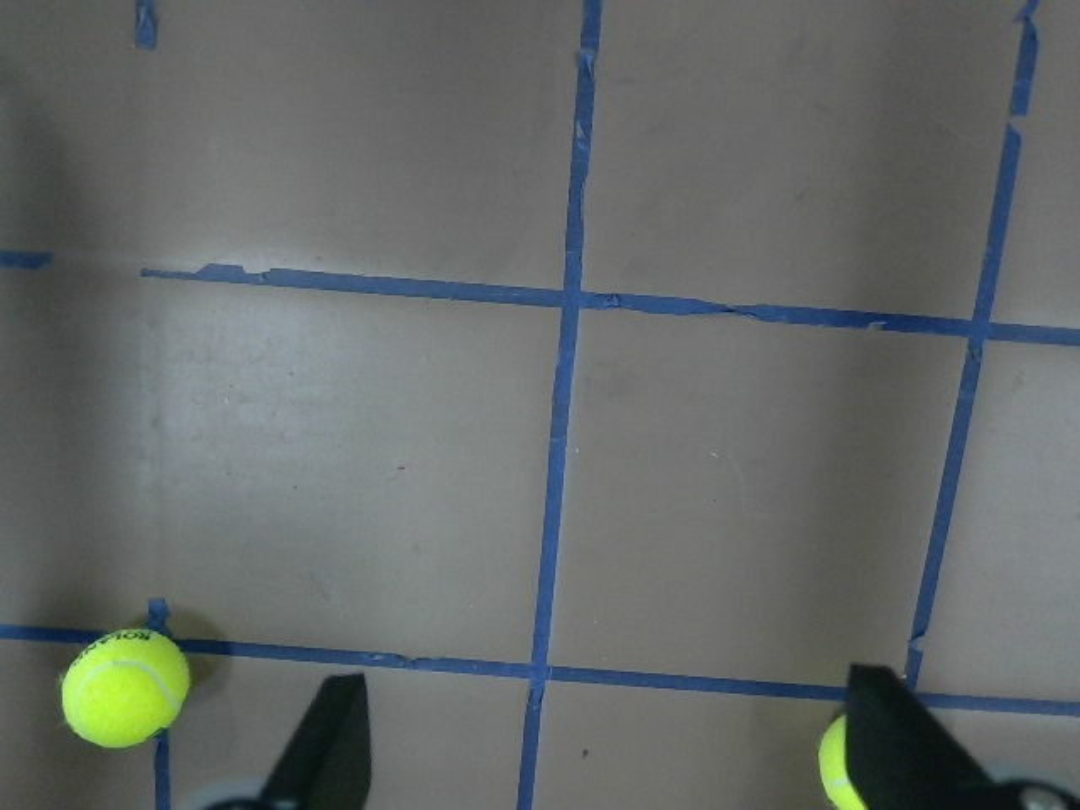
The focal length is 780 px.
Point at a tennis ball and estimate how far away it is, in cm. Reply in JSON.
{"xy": [125, 684], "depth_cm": 44.8}
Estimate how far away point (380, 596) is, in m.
0.494
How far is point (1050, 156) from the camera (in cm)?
43.3
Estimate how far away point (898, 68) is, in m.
0.425
